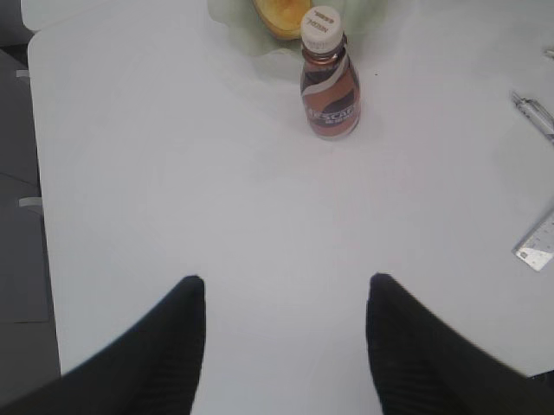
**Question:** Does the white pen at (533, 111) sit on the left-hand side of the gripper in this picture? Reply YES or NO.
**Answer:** NO.

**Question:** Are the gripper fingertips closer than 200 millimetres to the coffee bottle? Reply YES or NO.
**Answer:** NO.

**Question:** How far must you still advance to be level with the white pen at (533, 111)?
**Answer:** Close to 336 millimetres.

